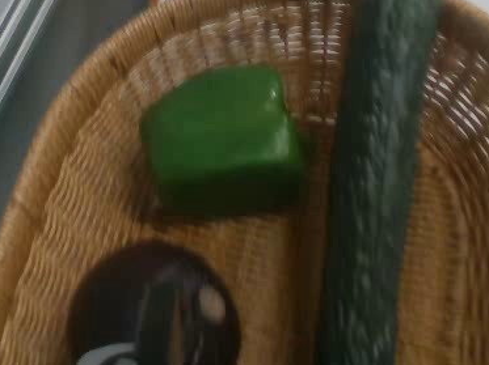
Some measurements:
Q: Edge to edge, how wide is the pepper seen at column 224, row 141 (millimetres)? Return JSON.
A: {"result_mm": 78}
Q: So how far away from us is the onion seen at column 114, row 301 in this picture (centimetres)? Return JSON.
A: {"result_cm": 35.3}
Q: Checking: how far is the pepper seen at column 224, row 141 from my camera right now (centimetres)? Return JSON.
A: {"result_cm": 39.5}
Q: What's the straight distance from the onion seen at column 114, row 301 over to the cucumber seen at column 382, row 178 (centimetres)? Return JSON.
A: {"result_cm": 13.1}
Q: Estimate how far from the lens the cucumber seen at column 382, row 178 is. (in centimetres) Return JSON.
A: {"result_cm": 35.3}
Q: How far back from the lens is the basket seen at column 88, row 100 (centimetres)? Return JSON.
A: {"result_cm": 42.5}
